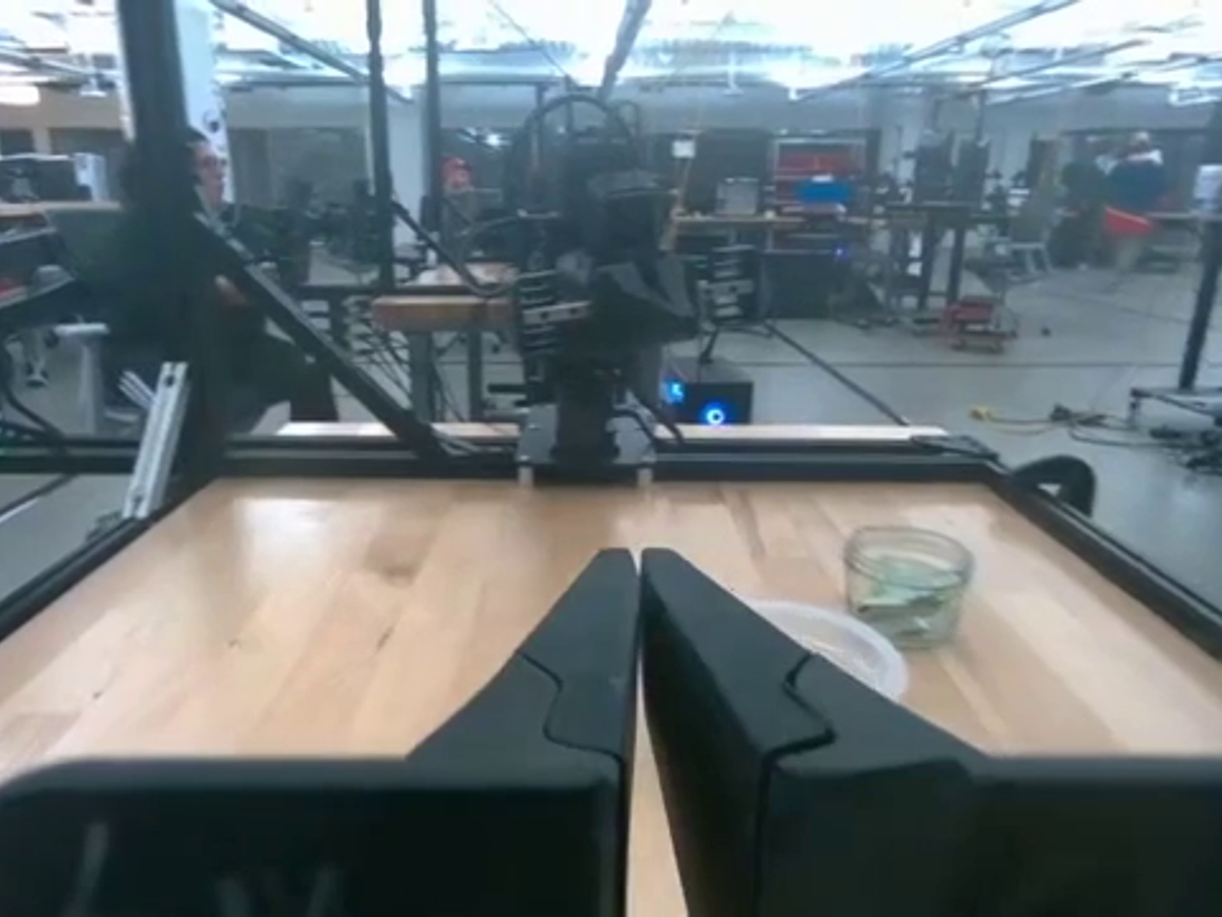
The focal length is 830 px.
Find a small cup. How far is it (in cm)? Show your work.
Location: (910, 569)
Opposite edges: (849, 588), (966, 588)
Apparent size = 966 - 849 = 117 px
Real size ~ 6.4 cm
Distance = focal length * real size / apparent size = 830 * 6.4 / 117 = 45.4 cm
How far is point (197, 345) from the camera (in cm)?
74.4
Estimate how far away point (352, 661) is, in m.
0.471
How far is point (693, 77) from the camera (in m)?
4.665
